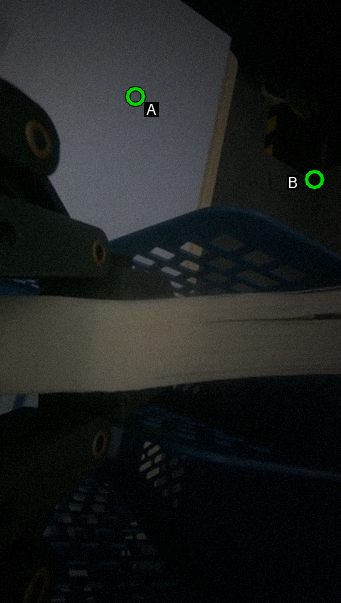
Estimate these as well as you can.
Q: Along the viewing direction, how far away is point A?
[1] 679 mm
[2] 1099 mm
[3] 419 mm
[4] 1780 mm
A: 3
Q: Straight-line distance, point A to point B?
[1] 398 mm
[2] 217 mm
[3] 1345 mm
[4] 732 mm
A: 3
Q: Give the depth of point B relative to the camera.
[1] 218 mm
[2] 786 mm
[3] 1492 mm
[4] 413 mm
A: 3
